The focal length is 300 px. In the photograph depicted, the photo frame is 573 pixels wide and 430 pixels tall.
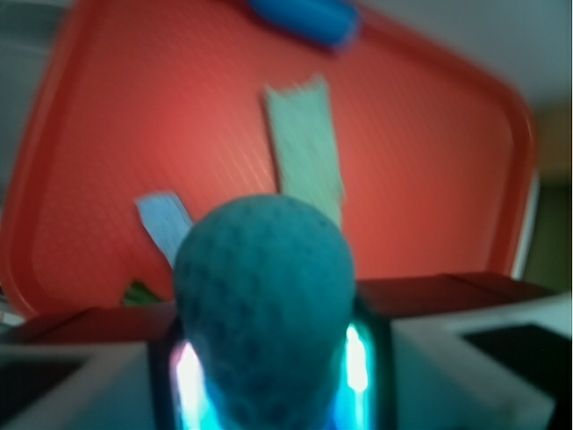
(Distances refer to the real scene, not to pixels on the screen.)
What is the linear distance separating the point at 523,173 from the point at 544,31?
13.2 cm

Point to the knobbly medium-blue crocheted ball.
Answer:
[263, 309]

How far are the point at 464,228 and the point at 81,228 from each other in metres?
0.321

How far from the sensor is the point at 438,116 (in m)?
0.256

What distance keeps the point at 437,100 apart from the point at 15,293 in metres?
0.365

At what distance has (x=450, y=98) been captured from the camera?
259 millimetres

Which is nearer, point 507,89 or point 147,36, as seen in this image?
point 147,36

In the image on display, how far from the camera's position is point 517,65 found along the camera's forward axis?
0.851ft

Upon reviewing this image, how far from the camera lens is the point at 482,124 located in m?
0.268

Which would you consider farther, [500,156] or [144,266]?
[500,156]

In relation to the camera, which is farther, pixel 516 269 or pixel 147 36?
pixel 516 269

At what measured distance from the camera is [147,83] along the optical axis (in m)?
0.206

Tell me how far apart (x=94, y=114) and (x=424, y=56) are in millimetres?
273

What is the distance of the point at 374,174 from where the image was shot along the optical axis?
0.246m

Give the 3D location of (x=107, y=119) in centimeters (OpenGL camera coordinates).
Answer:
(-11.6, 7.0, -20.2)

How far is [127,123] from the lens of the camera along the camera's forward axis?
20.5cm

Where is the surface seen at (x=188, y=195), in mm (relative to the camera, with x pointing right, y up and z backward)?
(-61, 17, -215)

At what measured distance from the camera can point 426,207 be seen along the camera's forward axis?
0.258m
